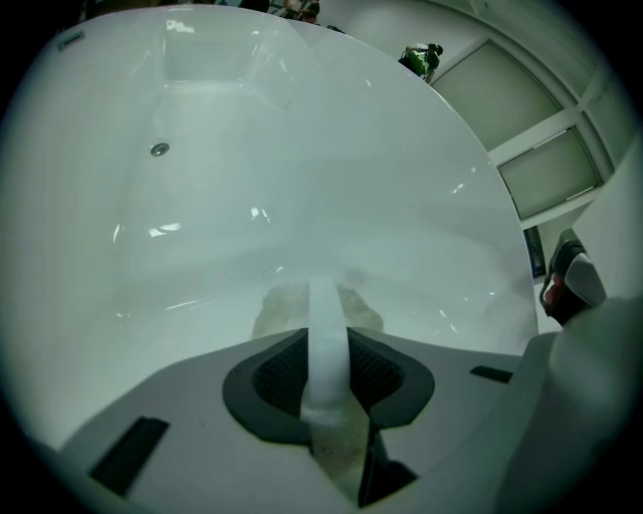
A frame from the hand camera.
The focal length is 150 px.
the surface at (327, 143) vs the surface at (381, 365) farther = the surface at (327, 143)
farther from camera (the surface at (242, 319) vs the surface at (240, 130)) = the surface at (240, 130)
camera depth of the surface at (316, 259) = 32.8 centimeters
the surface at (313, 125) camera range = 26.5 centimeters
depth to the surface at (295, 126) = 30.2 centimeters
the surface at (316, 259) to the surface at (327, 143) dist = 24.2 centimeters
